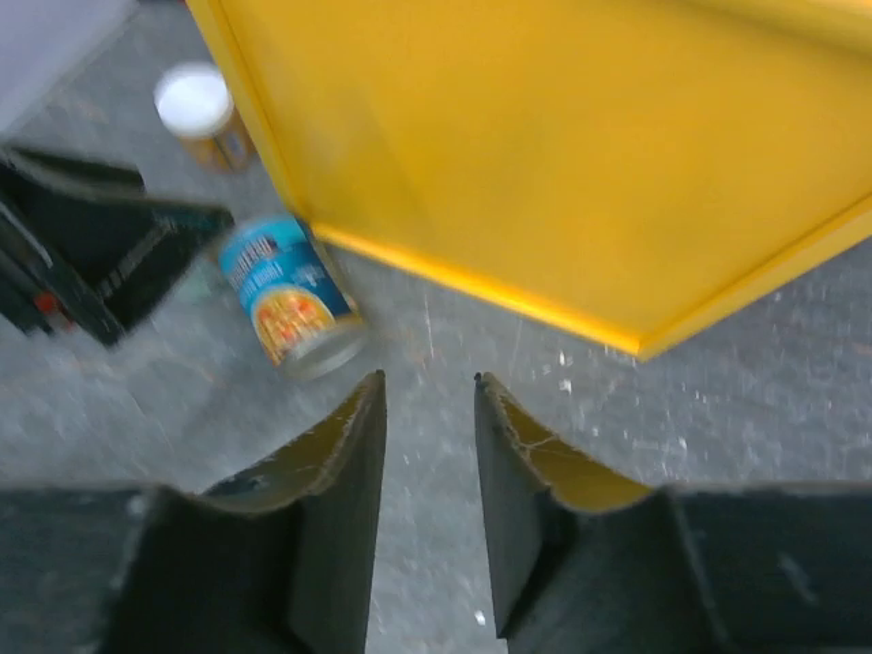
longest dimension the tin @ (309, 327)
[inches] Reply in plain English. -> close to 5.3 in
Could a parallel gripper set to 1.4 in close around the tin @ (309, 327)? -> no
